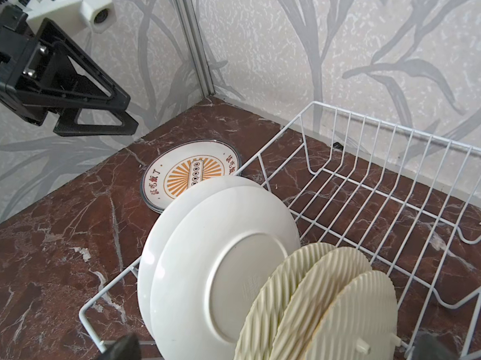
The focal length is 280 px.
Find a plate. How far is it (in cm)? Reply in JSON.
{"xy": [196, 161], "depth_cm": 59.4}
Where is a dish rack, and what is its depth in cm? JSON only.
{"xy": [392, 190], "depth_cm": 49.1}
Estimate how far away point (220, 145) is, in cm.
60.9
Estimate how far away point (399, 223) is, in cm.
44.8
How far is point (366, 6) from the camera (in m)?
0.44
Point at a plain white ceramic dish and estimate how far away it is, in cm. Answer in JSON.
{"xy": [229, 243], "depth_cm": 27.3}
